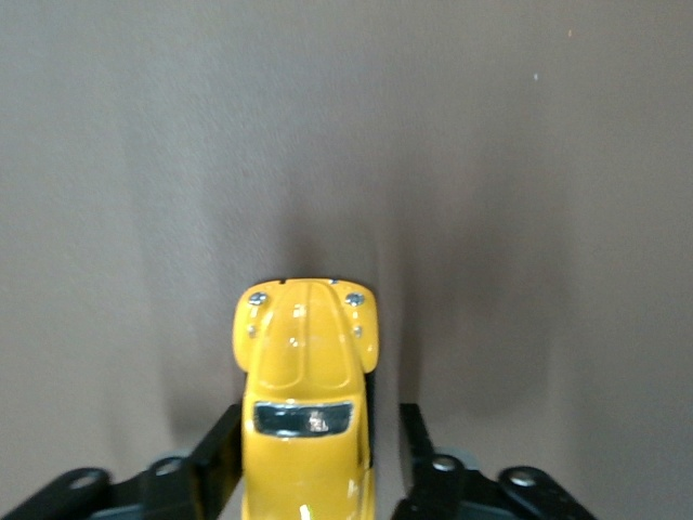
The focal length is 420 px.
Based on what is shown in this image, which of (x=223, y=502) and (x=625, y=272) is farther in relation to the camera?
(x=625, y=272)

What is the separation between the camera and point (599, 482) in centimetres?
16.5

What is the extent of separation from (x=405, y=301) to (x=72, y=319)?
0.118m

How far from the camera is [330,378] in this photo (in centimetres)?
12.1

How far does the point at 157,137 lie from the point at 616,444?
0.675 ft

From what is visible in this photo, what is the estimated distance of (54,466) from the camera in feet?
0.497

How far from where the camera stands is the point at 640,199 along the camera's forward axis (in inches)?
6.01

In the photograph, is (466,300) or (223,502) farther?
(466,300)

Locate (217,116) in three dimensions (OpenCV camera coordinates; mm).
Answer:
(-45, -50, 141)

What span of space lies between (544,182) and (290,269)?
0.096m

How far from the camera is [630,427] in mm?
163

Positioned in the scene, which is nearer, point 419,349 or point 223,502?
point 223,502

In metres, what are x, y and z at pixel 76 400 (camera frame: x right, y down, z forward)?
(-0.098, 0.049, 0.149)

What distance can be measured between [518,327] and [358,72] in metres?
0.108

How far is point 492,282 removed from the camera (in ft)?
0.503

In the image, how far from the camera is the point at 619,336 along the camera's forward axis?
159 mm

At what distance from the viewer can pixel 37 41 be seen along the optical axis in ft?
0.441

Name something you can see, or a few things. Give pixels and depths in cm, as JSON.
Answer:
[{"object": "yellow beetle car", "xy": [306, 379], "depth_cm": 11.9}]
